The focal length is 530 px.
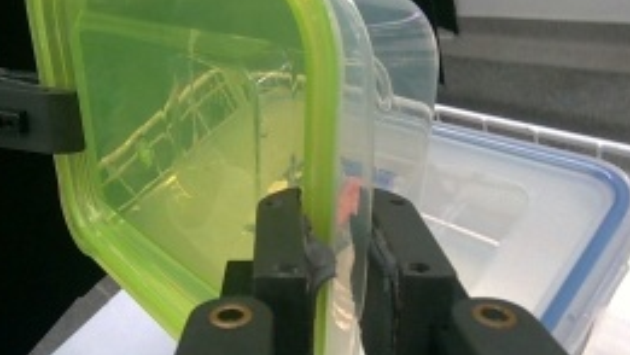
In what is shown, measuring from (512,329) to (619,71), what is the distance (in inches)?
71.44

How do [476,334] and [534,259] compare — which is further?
[534,259]

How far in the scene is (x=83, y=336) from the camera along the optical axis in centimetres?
58.3

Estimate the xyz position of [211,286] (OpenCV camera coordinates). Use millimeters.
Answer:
(-40, 42, 200)

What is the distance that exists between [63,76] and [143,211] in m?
0.06

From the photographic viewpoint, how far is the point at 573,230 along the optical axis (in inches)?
7.09

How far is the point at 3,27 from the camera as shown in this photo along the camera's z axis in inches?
39.64

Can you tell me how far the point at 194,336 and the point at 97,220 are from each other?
15.9 centimetres

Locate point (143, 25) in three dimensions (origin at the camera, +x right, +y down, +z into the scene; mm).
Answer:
(-56, -50, 171)

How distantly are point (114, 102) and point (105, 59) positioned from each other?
16mm

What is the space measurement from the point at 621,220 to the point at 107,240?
18.3 centimetres

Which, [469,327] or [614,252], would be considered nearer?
[469,327]

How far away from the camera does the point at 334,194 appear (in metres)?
0.09

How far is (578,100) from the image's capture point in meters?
1.59

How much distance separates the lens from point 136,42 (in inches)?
6.89

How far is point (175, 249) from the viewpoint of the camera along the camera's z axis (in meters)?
0.20

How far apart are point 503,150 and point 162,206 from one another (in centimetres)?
13.8

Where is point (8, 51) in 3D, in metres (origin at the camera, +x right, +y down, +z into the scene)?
(-0.615, -0.252, 1.027)

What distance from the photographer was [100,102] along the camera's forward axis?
192 mm

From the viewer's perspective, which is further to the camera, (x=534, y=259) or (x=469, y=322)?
(x=534, y=259)

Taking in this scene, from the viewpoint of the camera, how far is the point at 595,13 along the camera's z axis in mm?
1741
